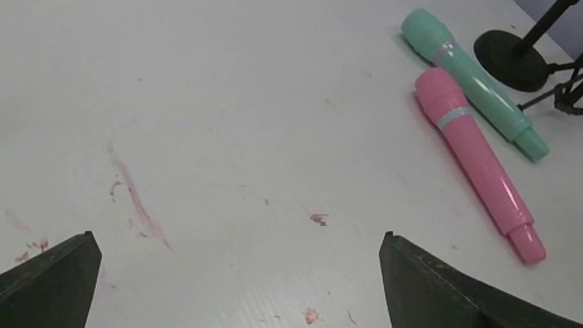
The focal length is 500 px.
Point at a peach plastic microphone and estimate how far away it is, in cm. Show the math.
Pixel: (442, 98)
Opposite edges: (426, 71), (535, 262)
Size in pixels = sqrt((535 - 426)**2 + (262 - 71)**2) = 220 px
Real size ~ 23.3 cm
Distance = focal length * real size / size in pixels = 500 * 23.3 / 220 = 53.0 cm
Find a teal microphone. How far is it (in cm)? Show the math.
Pixel: (428, 35)
Opposite edges: (408, 16), (546, 154)
Size in pixels = sqrt((546 - 408)**2 + (154 - 16)**2) = 195 px
Real size ~ 23.4 cm
Distance = focal length * real size / size in pixels = 500 * 23.4 / 195 = 60.0 cm
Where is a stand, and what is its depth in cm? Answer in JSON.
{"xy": [509, 58], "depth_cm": 67.9}
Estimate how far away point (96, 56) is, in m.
0.484
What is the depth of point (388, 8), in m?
0.689
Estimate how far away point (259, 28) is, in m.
0.582
